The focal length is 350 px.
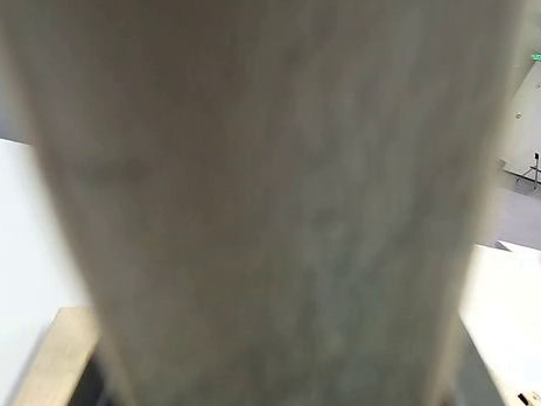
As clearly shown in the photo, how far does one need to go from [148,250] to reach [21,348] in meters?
0.269

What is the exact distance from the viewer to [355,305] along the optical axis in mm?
47

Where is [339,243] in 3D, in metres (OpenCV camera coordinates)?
(0.008, 0.005, 0.043)

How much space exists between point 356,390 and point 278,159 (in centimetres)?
3.6

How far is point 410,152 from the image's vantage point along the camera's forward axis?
0.041m

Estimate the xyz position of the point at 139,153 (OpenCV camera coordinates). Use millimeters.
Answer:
(-14, -5, 38)

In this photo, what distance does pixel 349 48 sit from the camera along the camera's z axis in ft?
0.118

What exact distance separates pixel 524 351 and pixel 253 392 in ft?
1.761

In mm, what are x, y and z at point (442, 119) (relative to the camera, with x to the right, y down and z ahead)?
(19, -9, 40)

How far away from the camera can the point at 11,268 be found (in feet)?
0.947

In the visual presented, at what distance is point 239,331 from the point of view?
0.046m

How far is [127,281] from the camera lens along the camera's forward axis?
0.043 metres

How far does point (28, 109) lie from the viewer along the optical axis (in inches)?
1.42

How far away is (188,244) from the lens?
0.136 feet

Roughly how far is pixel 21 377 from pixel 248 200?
26.7 centimetres

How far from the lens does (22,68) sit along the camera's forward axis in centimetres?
3.5

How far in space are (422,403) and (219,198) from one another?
0.044m
